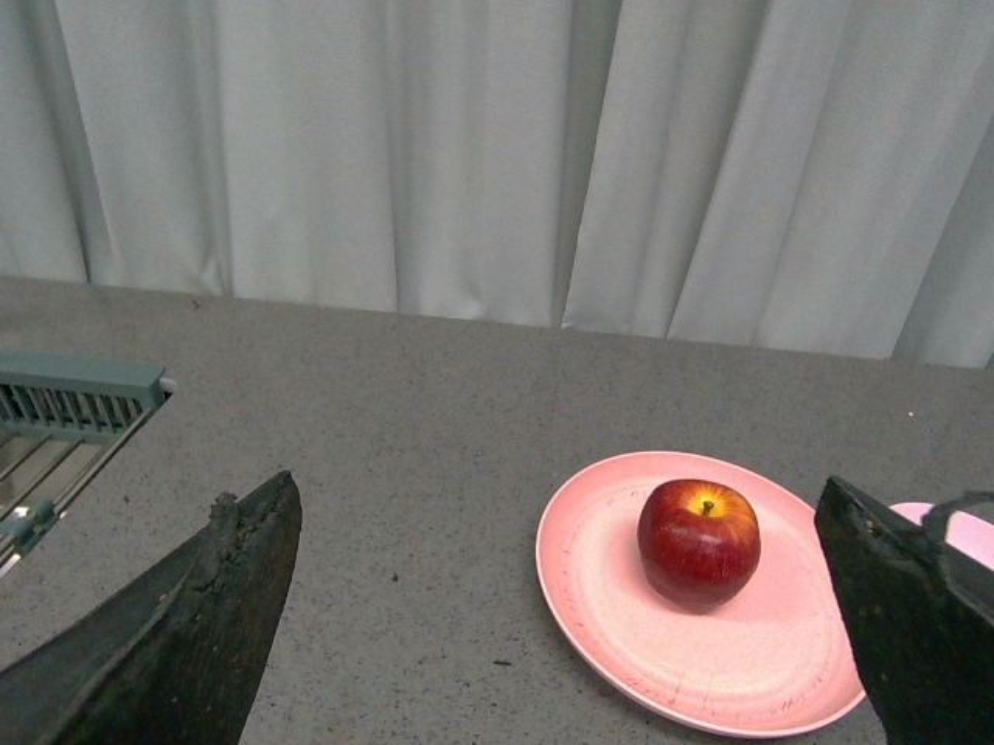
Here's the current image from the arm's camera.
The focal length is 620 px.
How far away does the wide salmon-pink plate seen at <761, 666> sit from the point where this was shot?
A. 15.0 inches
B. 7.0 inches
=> A.
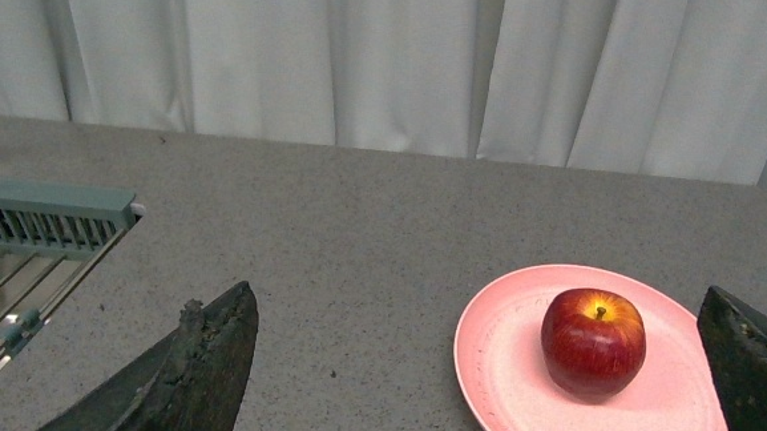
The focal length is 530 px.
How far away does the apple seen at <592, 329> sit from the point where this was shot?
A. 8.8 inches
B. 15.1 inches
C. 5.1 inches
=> B.
